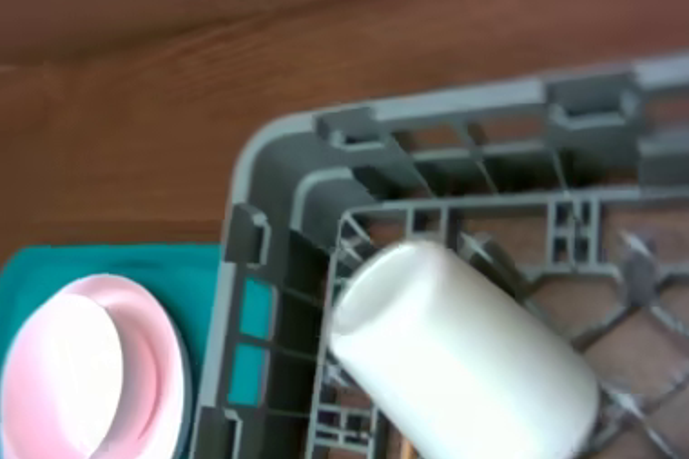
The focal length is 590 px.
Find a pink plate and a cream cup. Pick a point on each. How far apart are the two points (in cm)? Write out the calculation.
Pink plate: at (156, 425), depth ≈ 38.0 cm
Cream cup: at (465, 371), depth ≈ 19.6 cm
Gap across the image ≈ 15.0 cm
Depth gap = 38.0 - 19.6 = 18.4 cm
Total distance = √(gap across the image² + depth gap²) = √(15.0² + 18.4²) = 23.7 cm
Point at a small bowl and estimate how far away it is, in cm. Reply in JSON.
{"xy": [67, 378], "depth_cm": 43.9}
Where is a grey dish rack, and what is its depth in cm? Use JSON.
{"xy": [265, 224], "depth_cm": 28.5}
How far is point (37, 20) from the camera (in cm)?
52.7
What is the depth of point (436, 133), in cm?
25.2
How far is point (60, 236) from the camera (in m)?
0.506
